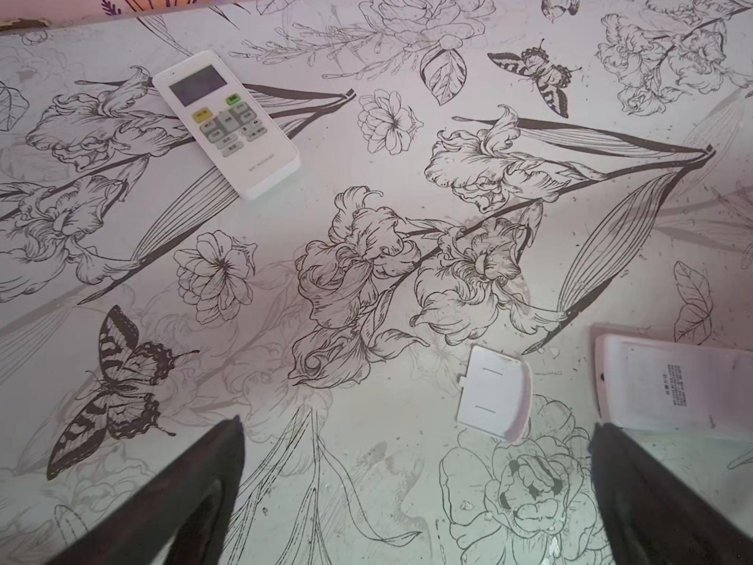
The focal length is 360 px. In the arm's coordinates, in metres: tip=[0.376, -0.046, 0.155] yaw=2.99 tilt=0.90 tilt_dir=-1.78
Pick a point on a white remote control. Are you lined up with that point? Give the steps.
White remote control: pixel (232, 128)
Where the gripper would land if it went straight down: (393, 429)
Error right in the picture: about -0.128 m
Error up in the picture: about 0.196 m
Picture right, in the arm's axes = (cos(yaw), sin(yaw)) = (cos(2.99), sin(2.99)) = (-0.989, 0.151)
Picture up, in the arm's axes = (-sin(yaw), cos(yaw)) = (-0.151, -0.989)
Move = error right * picture right + error up * picture up = -0.128 * (-0.989, 0.151) + 0.196 * (-0.151, -0.989) = (0.097, -0.213) m
New position = tip + move = (0.376, -0.046) + (0.097, -0.213) = (0.473, -0.259) m
Distance to move = sqrt(0.097^2 + (-0.213)^2) = 0.234 m
Lined up (within 0.02 m)? 0.234 >= 0.02, so no
